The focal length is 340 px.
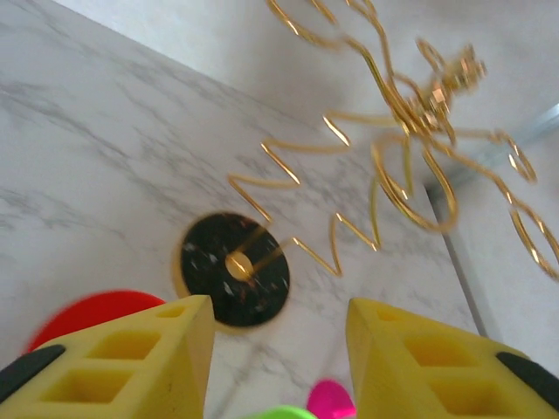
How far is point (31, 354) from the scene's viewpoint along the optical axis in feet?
0.200

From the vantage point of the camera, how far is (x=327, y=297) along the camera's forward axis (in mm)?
501

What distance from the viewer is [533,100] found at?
0.697 metres

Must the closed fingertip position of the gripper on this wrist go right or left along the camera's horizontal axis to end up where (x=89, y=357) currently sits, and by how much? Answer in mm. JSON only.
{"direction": "left", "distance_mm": 35}

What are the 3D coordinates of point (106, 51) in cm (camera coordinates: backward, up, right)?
(-50.4, 23.4, -25.6)

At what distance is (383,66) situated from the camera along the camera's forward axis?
611mm

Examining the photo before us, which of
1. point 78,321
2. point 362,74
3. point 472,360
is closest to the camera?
point 472,360

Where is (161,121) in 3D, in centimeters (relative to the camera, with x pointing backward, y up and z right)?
(-49.3, 12.5, -17.0)

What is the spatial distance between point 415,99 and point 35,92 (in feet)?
1.395

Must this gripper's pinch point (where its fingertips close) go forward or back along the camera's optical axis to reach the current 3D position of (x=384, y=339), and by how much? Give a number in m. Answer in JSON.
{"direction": "back", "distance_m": 0.027}

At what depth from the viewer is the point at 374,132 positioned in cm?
74.5

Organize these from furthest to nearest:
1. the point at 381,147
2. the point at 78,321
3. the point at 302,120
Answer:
the point at 381,147
the point at 302,120
the point at 78,321

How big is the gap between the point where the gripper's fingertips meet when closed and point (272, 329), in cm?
34.8

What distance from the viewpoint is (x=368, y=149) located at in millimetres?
792

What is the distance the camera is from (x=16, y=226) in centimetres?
32.2

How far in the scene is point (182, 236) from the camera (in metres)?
0.416

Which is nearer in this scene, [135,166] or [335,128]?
[135,166]

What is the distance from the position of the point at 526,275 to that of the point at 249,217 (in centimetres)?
60.0

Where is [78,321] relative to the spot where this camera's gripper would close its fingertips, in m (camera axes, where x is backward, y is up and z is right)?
(-0.080, -0.029, -0.104)

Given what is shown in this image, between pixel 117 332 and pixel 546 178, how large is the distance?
88.1 centimetres

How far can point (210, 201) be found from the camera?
47.1 centimetres

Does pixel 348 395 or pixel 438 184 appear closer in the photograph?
pixel 348 395

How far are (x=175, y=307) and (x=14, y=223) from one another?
1.084 feet

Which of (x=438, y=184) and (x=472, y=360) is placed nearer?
(x=472, y=360)

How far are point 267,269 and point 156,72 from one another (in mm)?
362

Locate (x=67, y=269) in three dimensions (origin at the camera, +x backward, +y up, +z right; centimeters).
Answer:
(-32.8, -5.9, -20.4)

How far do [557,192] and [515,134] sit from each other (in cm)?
15.7
